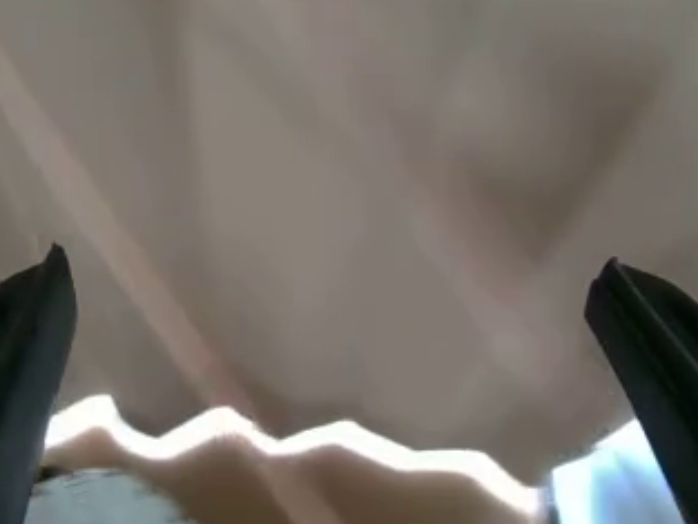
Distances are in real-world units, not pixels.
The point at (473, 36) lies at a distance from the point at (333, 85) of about 3.9 inches.
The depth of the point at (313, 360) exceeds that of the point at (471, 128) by 14.0 inches.
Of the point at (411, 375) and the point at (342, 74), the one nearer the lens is the point at (342, 74).
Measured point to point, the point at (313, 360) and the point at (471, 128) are 17.6 inches apart.
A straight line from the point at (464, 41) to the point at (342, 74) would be 3.3 inches long.
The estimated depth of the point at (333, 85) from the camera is 20.4 inches.
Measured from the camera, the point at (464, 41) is 19.7 inches away.
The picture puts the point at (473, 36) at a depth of 19.6 inches.
